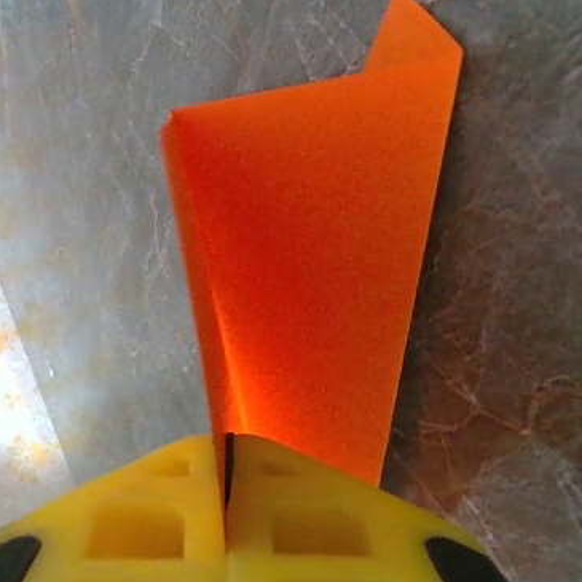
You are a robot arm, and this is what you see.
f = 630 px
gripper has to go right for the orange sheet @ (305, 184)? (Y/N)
Y

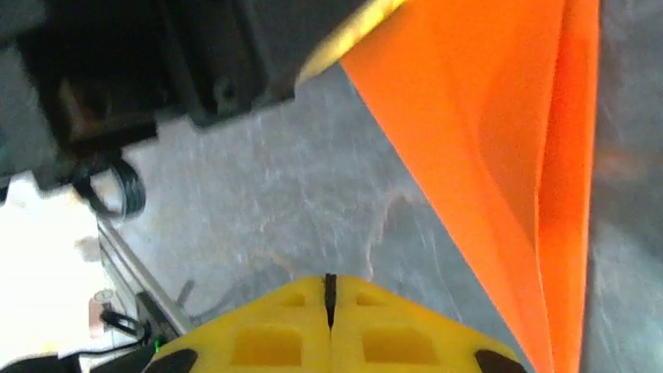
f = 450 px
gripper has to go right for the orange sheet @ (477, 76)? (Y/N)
Y

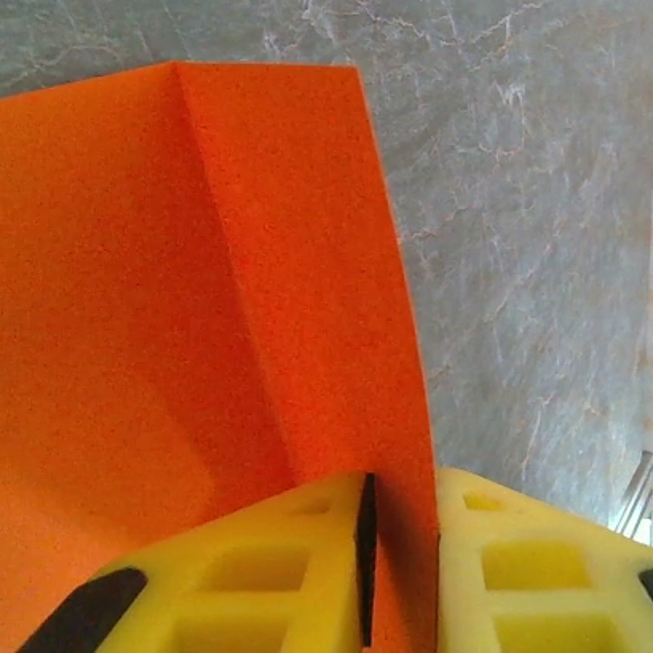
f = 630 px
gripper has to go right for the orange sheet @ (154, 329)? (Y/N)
N

